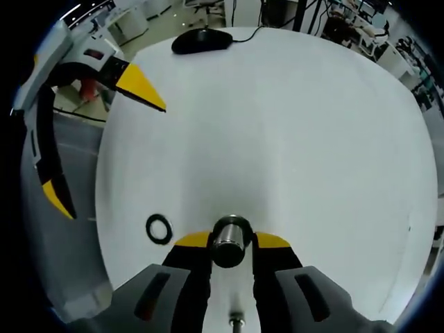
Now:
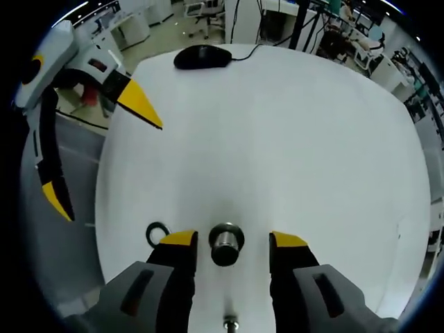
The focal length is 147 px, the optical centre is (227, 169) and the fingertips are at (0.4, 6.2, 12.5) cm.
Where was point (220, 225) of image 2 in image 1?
[224, 218]
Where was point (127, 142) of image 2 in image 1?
[126, 132]
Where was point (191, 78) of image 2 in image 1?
[191, 63]
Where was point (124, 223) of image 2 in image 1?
[125, 216]
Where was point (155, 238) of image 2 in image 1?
[156, 231]
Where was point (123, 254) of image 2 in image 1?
[126, 248]
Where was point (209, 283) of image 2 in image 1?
[217, 280]
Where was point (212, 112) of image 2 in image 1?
[215, 95]
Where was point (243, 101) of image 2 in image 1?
[247, 82]
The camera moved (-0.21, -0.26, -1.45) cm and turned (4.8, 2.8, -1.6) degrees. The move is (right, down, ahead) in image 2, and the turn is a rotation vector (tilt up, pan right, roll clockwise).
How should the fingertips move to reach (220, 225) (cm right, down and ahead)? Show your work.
In image 1: (224, 218)
Lens distortion: small
Corrected for the turn = (224, 218) rotated by (-4.8, -2.8, 1.6) degrees = (215, 232)
Shift in y = 232 - 225 = 7 px, too small to triangulate
Depth ≈ 13.5 cm
Right of the camera ≈ -0.7 cm
Down from the camera ≈ 5.4 cm
Offset = (right, down, depth) - fingertips = (-0.7, 5.4, 13.5) - (0.4, 6.2, 12.5) = (-1.1, -0.8, 1.0) cm
Between the fingers? maybe
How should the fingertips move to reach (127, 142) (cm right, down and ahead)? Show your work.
In image 1: (126, 132)
Lens distortion: too large to triangulate
Depth ≈ 18.6 cm
Right of the camera ≈ -15.3 cm
Down from the camera ≈ -4.2 cm
Offset = (right, down, depth) - fingertips = (-15.3, -4.2, 18.6) - (0.4, 6.2, 12.5) = (-15.7, -10.4, 6.1) cm
Between the fingers? no
